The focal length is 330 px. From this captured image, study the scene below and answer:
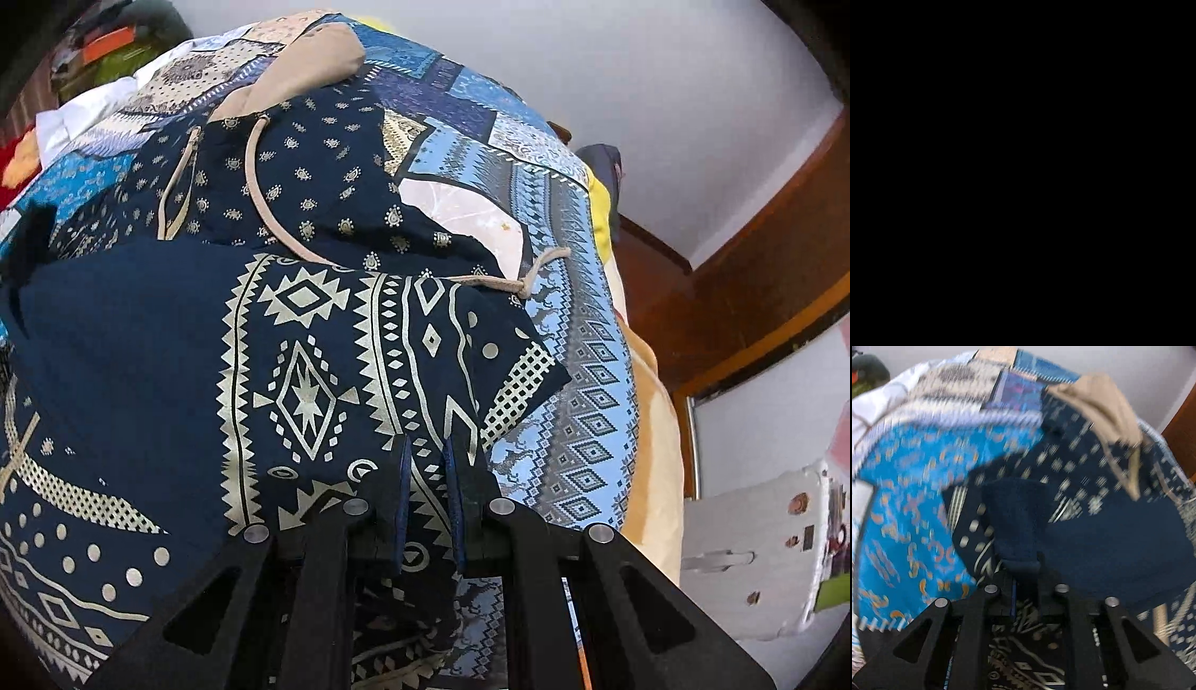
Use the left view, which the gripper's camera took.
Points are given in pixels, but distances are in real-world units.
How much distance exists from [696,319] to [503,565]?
6.635 ft

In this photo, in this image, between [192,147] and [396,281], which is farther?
[192,147]

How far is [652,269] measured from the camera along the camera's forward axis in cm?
144.3

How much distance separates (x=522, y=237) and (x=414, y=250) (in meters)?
0.08

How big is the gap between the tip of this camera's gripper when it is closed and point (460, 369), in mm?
34

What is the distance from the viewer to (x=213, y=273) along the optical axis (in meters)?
0.13

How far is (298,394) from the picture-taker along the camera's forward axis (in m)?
0.12

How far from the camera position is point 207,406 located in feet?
0.36

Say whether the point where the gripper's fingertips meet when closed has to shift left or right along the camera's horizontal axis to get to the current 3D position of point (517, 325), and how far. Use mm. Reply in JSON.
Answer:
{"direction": "right", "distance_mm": 42}

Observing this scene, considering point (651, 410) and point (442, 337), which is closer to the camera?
point (442, 337)

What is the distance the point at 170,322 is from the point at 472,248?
155 millimetres

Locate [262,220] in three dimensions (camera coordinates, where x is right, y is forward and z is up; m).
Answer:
(-0.097, 0.161, 0.081)

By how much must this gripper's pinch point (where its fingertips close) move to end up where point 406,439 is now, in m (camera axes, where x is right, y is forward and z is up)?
(-0.009, -0.015, 0.007)

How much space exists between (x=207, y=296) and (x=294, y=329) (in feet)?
0.16

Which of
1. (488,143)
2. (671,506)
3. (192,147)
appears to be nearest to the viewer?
(671,506)

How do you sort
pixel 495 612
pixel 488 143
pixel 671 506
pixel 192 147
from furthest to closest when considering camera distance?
1. pixel 488 143
2. pixel 192 147
3. pixel 671 506
4. pixel 495 612

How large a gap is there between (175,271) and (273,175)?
0.09 meters

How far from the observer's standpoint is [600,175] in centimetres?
107.6

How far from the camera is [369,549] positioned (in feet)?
0.22

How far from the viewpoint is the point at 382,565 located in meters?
0.06

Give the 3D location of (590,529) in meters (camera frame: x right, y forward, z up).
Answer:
(0.040, 0.064, -0.042)

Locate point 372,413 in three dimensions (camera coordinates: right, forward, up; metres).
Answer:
(-0.021, 0.120, -0.021)

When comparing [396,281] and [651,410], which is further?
[651,410]

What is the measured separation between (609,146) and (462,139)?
4.265ft

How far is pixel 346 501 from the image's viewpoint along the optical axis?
77mm

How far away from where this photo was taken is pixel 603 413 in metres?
0.15

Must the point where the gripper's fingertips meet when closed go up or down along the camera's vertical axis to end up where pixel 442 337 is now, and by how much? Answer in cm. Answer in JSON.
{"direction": "up", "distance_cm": 4.5}
